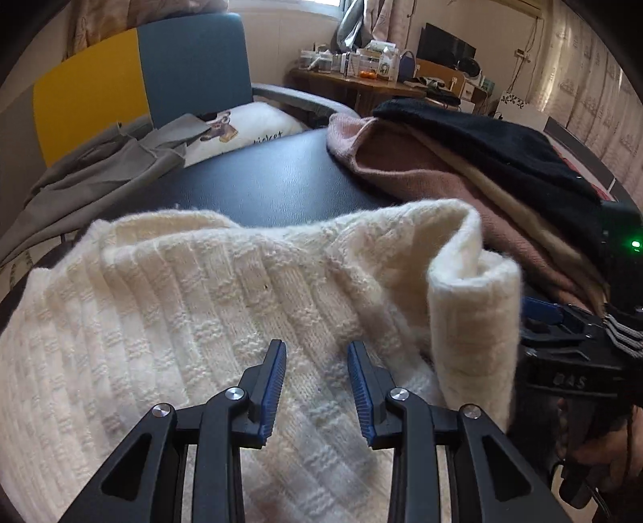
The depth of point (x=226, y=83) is 60.7 cm.
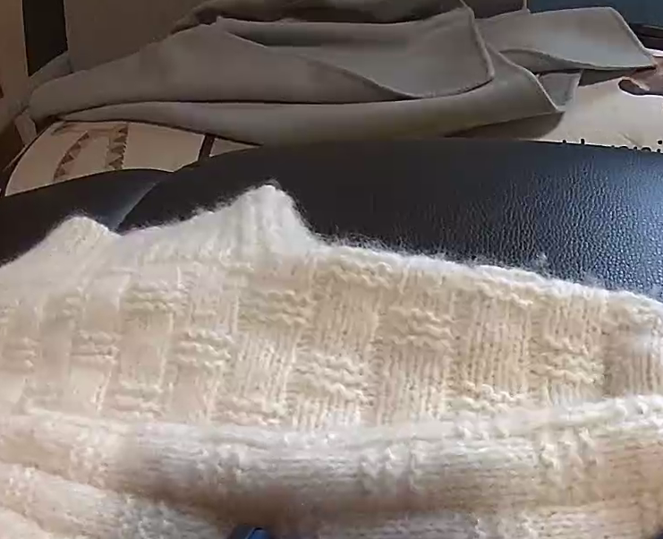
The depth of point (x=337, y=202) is 24.5 cm.
